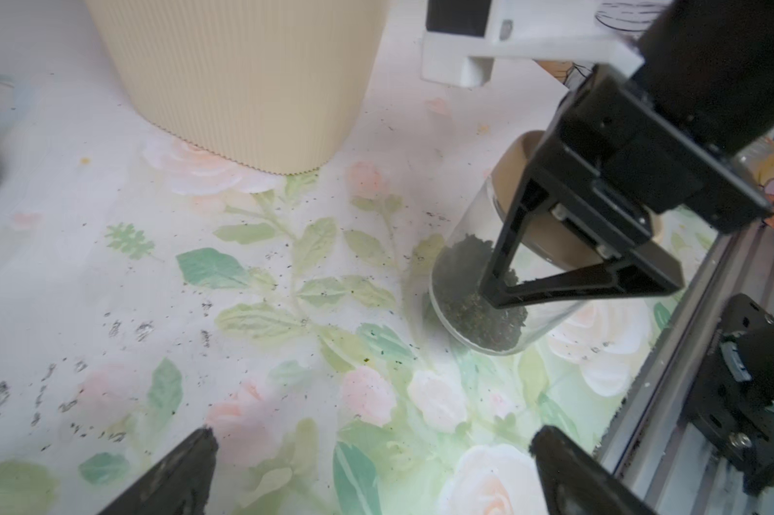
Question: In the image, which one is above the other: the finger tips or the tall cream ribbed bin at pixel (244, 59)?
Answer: the tall cream ribbed bin at pixel (244, 59)

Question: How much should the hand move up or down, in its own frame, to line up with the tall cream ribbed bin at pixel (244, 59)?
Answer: up by 102 mm

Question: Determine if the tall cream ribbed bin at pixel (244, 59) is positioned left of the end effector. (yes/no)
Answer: yes

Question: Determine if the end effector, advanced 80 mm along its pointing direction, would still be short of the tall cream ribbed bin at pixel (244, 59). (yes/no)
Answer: yes

